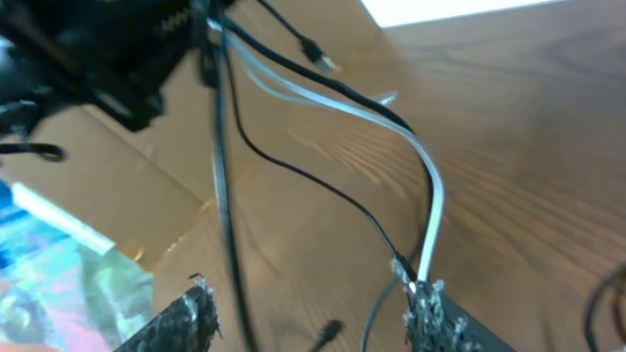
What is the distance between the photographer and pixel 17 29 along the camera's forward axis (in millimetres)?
153

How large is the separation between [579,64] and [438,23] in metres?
0.354

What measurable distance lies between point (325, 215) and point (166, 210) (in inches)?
18.74

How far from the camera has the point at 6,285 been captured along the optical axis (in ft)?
2.568

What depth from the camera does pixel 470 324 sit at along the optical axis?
0.234 ft

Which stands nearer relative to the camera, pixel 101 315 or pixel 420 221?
pixel 420 221

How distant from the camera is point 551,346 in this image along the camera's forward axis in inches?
10.06

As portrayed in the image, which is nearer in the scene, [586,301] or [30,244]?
[586,301]

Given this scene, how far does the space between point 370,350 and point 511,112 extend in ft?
0.991

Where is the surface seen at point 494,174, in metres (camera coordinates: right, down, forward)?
(0.185, -0.001, 0.386)

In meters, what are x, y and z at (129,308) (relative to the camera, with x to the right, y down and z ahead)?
(-0.447, 0.324, 0.894)

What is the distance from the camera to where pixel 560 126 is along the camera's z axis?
0.372 m

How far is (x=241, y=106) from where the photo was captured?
2.799ft

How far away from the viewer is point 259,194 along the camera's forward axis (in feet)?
2.437

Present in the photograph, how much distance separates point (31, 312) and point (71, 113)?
0.463 metres

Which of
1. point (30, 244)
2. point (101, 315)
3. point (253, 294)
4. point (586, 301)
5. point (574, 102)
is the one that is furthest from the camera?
point (101, 315)

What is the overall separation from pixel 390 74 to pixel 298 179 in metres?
0.263

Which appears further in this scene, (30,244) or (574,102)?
(30,244)

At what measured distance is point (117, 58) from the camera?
0.584 feet

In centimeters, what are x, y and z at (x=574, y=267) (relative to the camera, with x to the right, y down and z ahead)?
(19.4, 6.8, 28.0)

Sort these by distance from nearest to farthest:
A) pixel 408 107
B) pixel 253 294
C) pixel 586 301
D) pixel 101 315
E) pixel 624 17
pixel 586 301
pixel 624 17
pixel 253 294
pixel 408 107
pixel 101 315

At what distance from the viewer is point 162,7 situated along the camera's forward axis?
17.3cm

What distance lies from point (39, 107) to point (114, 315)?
85.9 centimetres
